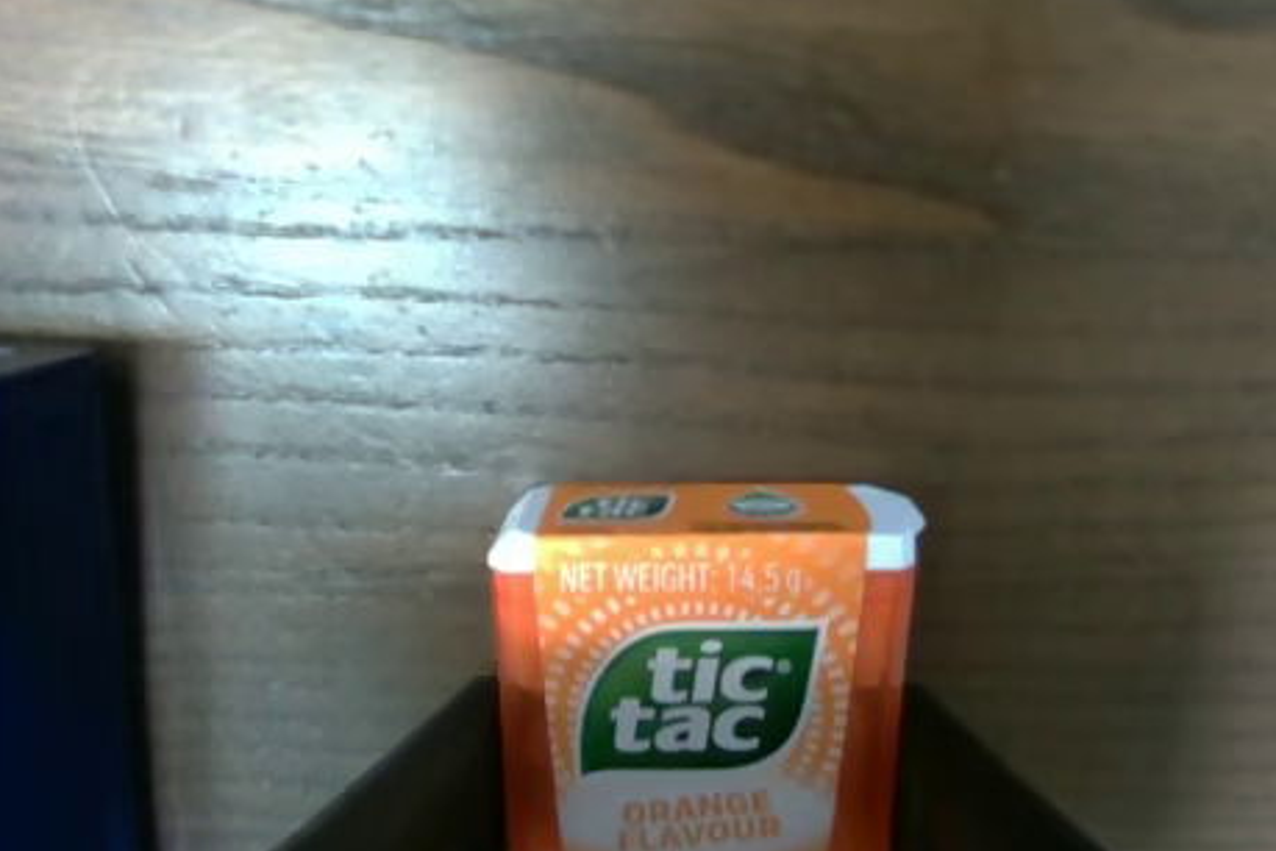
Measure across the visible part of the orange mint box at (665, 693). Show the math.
True size ≈ 3.7 cm
Edges: (504, 693), (899, 693)
Size in pixels = 899 − 504 = 395 px
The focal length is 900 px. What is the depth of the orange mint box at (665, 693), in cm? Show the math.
Distance = focal length × true size ÷ size in pixels = 900 × 3.7 ÷ 395 = 8.4 cm
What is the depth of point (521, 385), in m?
0.093
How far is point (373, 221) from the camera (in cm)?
8.8
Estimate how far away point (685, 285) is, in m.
0.091
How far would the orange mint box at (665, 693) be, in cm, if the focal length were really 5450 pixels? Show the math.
Distance = focal length × true size ÷ size in pixels = 5450 × 3.7 ÷ 395 = 51.1 cm
